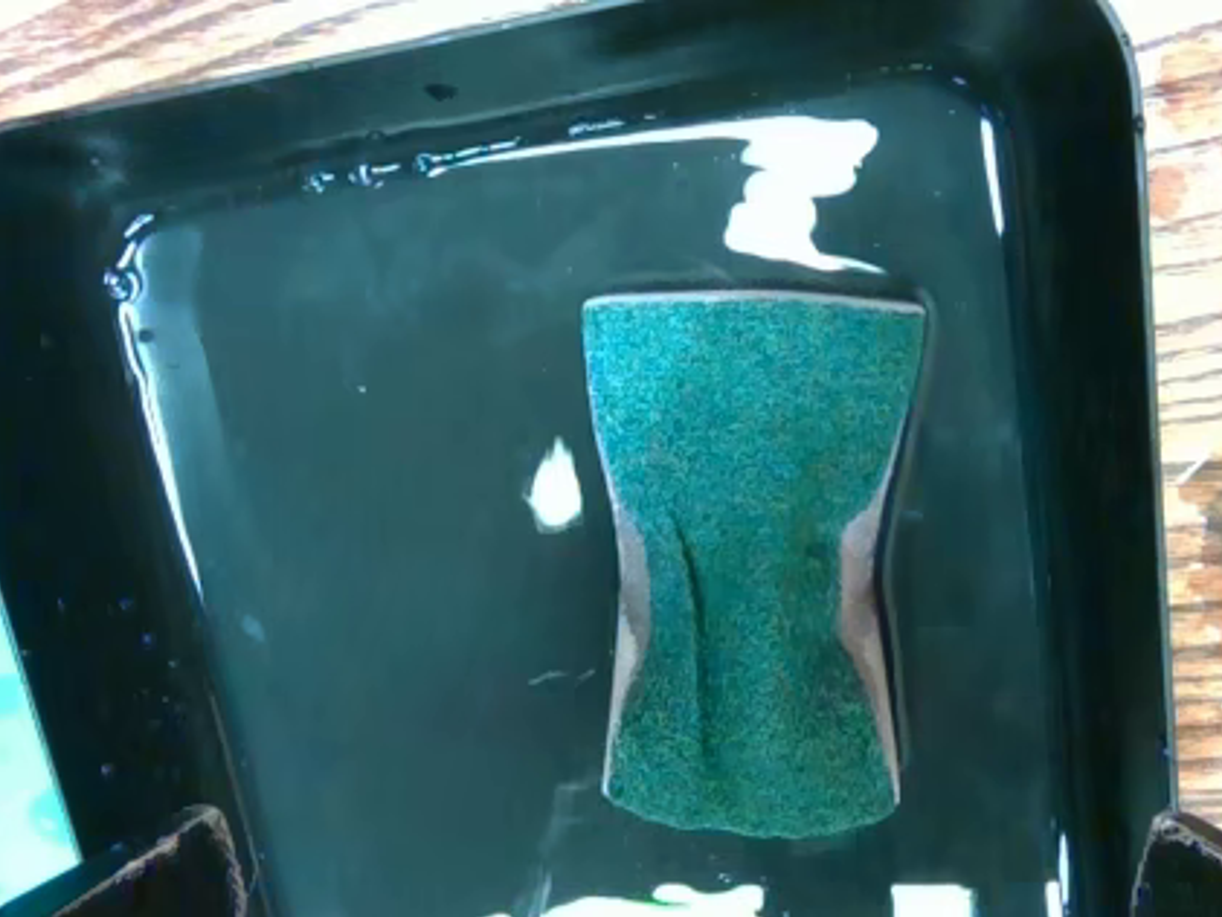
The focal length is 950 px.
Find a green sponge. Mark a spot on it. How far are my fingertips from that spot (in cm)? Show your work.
Where the fingertips would meet: at (680, 864), depth: about 9.5 cm
Green sponge: at (753, 387), depth: about 15.0 cm
Ahead = object depth - fingertip depth = 15.0 - 9.5 = 5.5 cm
Right of the fingertips: about 1.1 cm
Down from the fingertips: about -5.6 cm
Straight-line distance = sqrt(ahead^2 + right^2 + down^2) = sqrt(5.5^2 + 1.1^2 + (-5.6)^2) = 7.9 cm
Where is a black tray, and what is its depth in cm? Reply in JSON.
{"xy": [256, 274], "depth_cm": 18.1}
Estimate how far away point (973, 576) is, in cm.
18.0
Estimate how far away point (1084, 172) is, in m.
0.143
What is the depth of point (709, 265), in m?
0.173
